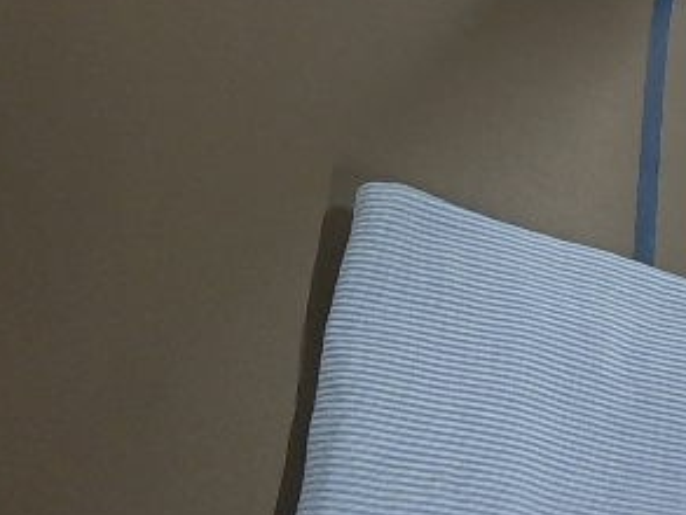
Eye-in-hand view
[request] the camera and pixel 225,221 more than 91cm apart?
[reply] no
[request] Given pixel 584,97 and pixel 307,298, return the one farther from the camera.
[reply] pixel 584,97
[request] Tell me how far into the scene pixel 169,429 sits, measured from the camera. [cm]
[reply] 34.3cm
[request] camera to pixel 303,108 distance pls
[cm]
[reply] 40.0cm
[request] Distance of pixel 129,179 from camera < 20cm?
[reply] no
[request] Looking at this photo, what's the depth of pixel 319,345 in cm?
[reply] 37.1cm
